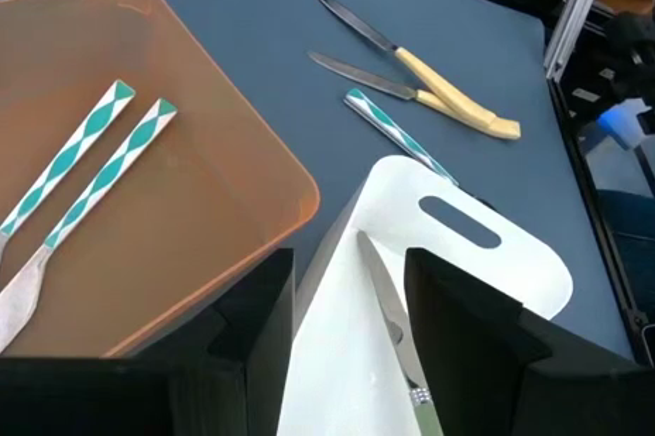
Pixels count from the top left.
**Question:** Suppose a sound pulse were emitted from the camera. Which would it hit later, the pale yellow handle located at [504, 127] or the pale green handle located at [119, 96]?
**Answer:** the pale yellow handle

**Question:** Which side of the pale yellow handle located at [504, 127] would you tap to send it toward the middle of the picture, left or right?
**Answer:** right

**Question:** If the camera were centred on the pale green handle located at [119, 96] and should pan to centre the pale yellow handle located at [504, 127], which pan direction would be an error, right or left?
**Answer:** left

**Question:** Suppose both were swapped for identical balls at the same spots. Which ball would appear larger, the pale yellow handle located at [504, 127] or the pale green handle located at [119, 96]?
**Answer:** the pale green handle

